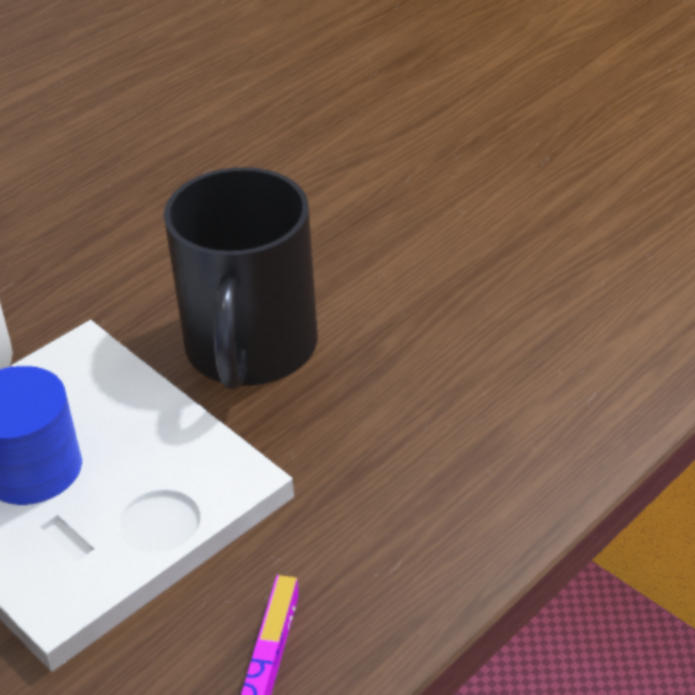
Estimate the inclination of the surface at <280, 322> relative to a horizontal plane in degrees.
90 degrees
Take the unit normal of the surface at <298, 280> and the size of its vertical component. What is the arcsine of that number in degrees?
0 degrees
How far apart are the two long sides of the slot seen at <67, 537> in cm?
1.0 cm
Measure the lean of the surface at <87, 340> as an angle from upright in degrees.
90 degrees
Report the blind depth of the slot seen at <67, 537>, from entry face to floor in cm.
0.4 cm
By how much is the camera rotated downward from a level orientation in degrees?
43 degrees
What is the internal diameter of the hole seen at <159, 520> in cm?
3.8 cm
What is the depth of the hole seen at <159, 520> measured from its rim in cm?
0.4 cm
